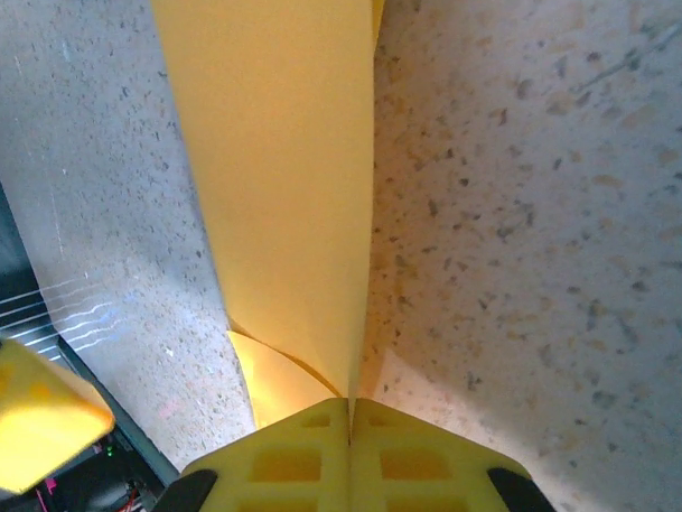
[INFO] z offset point (2, 119) from point (87, 38): 221 mm
[INFO] distance point (578, 186) to point (596, 48): 19 mm
[INFO] Euclidean distance point (95, 37) to point (2, 119): 316 mm
[INFO] point (106, 139) depth: 216 mm
[INFO] depth to point (596, 48): 59 mm
[INFO] lens-to-point (578, 186) distance: 66 mm
